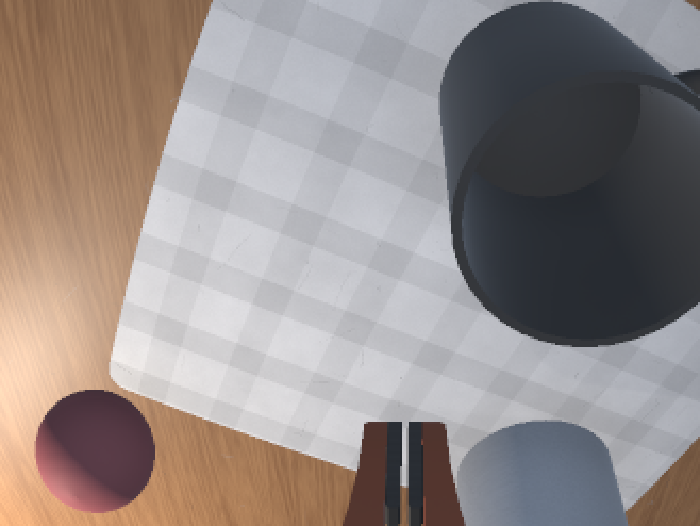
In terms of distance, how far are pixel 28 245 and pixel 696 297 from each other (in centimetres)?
29.7

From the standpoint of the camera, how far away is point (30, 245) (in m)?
0.321

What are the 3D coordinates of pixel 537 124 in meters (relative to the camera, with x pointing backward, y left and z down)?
(-0.267, -0.074, -0.056)

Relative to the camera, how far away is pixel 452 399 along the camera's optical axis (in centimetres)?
34.9

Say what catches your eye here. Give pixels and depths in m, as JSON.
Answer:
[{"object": "mug", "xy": [594, 175], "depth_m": 0.275}, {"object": "ball", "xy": [94, 450], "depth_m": 0.316}]

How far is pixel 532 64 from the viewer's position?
0.178m

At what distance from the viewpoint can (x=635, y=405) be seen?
1.126ft

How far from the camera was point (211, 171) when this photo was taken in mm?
294

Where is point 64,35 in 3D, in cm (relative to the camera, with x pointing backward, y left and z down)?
(-26.5, 12.1, -9.7)

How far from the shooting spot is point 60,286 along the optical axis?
0.333 m

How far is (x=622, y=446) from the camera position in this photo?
0.359 meters

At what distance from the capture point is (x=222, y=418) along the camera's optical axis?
1.213ft

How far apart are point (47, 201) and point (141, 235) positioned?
0.050 m
